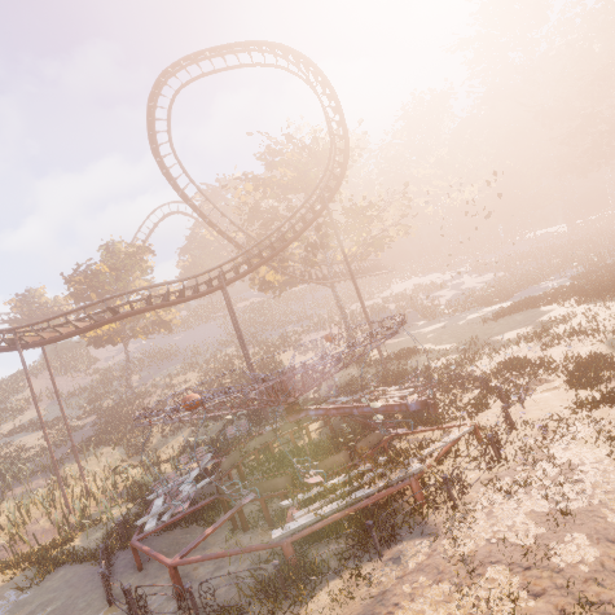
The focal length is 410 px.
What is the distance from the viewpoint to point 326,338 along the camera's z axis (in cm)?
1875

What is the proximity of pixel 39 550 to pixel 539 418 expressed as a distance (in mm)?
19237

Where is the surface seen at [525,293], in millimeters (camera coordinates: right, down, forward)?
(19449, -1346, 35829)

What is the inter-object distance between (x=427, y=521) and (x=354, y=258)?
29945mm

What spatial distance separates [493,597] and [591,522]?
2.33m

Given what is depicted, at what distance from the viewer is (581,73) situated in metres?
52.2

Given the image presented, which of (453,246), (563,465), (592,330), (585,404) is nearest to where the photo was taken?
(563,465)

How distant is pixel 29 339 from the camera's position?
22448 millimetres

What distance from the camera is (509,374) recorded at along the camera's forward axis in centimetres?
1678

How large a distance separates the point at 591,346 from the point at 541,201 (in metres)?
58.0

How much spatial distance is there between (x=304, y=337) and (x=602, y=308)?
31531 millimetres

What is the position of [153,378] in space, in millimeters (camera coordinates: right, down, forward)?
(-17508, 7993, 49156)

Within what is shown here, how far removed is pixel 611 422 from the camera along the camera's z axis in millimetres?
9964

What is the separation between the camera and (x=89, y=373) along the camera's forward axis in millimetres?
56736

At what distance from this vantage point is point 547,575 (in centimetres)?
646

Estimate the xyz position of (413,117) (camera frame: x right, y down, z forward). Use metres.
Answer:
(15.96, -28.54, 59.59)

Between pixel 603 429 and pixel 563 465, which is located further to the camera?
pixel 603 429

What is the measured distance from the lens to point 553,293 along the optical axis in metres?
27.3

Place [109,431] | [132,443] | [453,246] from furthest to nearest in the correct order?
[453,246]
[109,431]
[132,443]

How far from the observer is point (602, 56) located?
55.4 metres

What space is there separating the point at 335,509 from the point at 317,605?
2010mm

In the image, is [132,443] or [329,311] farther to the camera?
[329,311]

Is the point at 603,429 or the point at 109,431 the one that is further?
the point at 109,431
